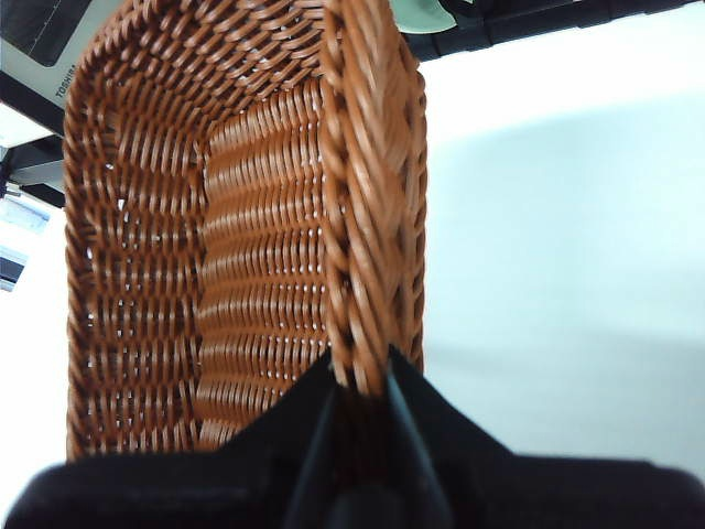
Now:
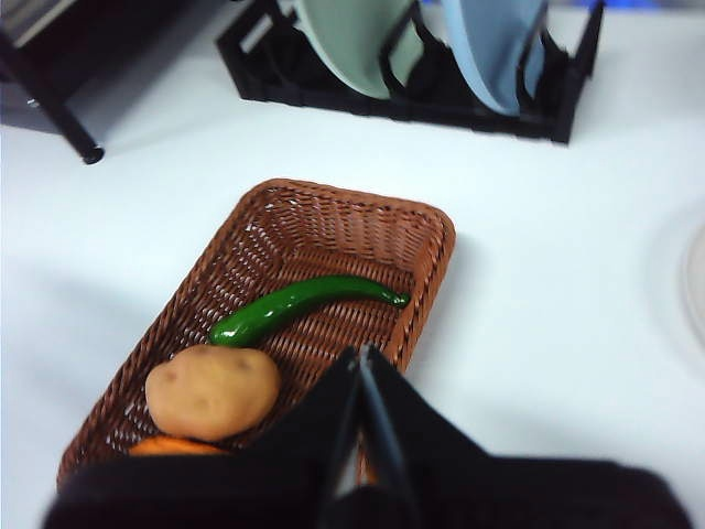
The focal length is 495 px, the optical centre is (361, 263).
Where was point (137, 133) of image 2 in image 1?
hidden
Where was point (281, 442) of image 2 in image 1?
on the gripper
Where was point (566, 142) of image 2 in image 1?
out of view
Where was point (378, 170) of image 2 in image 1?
[462, 123]
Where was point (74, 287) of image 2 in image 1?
hidden
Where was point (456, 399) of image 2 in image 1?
[631, 414]
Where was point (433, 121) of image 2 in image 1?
[518, 35]
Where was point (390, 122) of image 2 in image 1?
[465, 57]
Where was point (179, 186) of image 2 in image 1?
hidden
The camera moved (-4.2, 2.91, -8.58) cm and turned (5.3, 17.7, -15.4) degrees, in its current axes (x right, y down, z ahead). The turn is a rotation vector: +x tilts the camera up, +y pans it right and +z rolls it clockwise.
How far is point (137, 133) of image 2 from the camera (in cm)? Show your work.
Same point in image 1: hidden, so can't triangulate
Depth ~ 65.8 cm
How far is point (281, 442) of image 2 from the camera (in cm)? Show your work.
Same point in image 1: it moves with the camera, so can't triangulate
Depth ~ 8.2 cm
